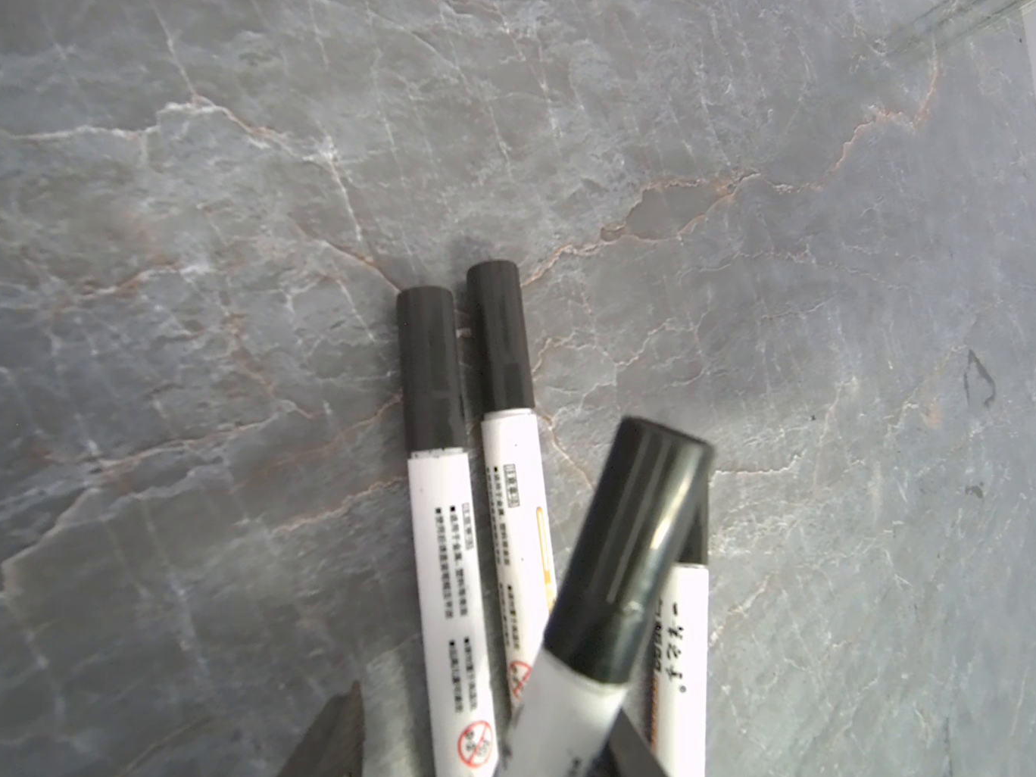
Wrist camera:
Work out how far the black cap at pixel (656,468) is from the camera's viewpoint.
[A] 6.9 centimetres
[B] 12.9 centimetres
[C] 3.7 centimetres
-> [A] 6.9 centimetres
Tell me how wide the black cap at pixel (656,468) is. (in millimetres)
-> 13 millimetres.
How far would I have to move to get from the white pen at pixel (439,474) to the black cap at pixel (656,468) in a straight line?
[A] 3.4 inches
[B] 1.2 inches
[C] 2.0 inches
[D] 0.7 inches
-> [C] 2.0 inches
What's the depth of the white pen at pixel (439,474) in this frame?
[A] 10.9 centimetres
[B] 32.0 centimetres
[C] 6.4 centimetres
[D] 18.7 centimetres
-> [A] 10.9 centimetres
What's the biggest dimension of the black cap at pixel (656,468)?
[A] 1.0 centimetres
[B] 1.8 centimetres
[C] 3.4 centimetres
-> [C] 3.4 centimetres
